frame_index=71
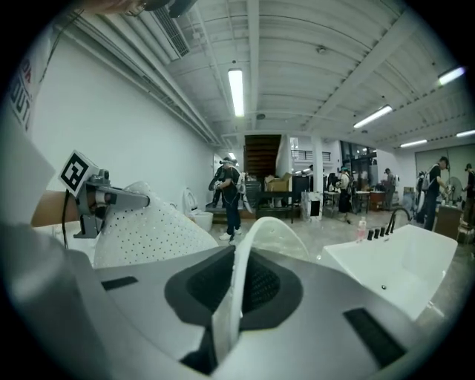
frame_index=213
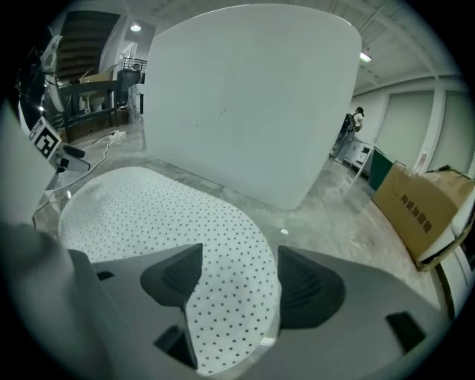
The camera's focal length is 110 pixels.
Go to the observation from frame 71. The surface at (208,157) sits 401 cm from the camera.
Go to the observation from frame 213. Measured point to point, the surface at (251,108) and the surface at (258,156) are 12 cm apart.
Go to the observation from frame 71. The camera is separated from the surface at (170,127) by 193 cm.
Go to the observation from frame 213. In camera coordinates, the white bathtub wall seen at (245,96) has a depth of 22 cm.
